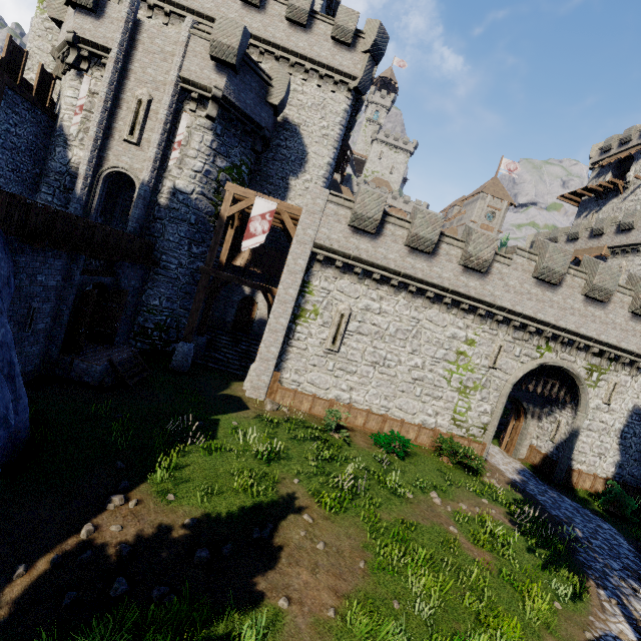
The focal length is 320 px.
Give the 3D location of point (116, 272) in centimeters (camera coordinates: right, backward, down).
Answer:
(-914, -1438, -213)

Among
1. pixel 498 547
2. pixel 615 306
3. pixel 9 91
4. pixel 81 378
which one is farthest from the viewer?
pixel 615 306

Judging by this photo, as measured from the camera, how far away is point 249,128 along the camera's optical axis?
60.0 ft

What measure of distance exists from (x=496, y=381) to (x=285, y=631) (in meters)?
15.9

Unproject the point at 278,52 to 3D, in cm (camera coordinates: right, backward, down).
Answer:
(-264, -2039, -1705)

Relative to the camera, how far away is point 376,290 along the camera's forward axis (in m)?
16.6

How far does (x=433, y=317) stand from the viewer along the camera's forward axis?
17.0m

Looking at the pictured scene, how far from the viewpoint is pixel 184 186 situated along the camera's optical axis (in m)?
17.1

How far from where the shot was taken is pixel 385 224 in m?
15.8

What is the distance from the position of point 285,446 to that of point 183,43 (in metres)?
19.7

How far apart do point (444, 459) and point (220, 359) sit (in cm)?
1362

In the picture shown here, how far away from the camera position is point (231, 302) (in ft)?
71.3

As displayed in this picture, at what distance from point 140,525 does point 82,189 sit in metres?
16.6

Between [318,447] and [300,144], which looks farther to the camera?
[300,144]

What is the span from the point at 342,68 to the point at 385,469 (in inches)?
933

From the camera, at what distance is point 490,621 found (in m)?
7.23

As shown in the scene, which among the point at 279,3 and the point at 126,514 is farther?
the point at 279,3

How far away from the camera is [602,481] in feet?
61.4

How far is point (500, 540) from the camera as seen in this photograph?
10734 millimetres

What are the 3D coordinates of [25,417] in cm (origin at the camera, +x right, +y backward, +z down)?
(-757, -823, 248)

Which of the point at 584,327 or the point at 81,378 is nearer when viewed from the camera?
the point at 81,378

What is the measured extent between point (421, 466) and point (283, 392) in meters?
7.39

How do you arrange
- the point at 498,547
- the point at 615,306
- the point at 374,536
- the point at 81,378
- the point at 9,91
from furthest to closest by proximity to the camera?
1. the point at 615,306
2. the point at 9,91
3. the point at 81,378
4. the point at 498,547
5. the point at 374,536
